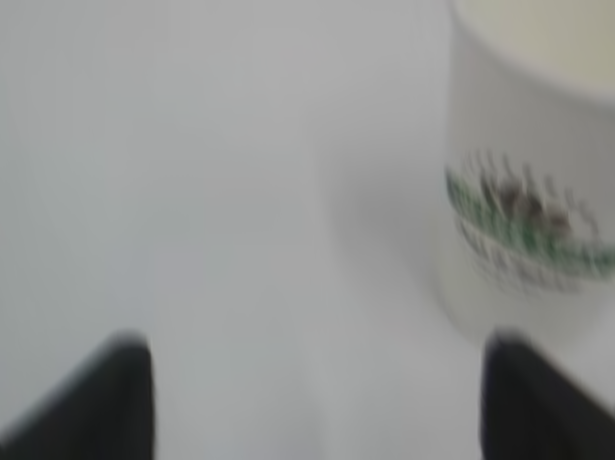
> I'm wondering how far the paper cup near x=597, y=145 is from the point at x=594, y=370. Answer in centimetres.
10.3cm
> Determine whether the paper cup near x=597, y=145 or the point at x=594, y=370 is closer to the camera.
The paper cup near x=597, y=145
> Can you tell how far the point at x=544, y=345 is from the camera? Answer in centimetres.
24.8cm
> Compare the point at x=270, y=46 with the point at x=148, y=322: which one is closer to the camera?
The point at x=148, y=322
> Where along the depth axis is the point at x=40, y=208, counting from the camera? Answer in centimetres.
29.4cm
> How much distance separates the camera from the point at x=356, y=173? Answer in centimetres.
31.4cm
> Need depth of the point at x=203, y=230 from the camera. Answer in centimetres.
28.8cm
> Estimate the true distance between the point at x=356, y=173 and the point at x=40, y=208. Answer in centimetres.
12.6cm
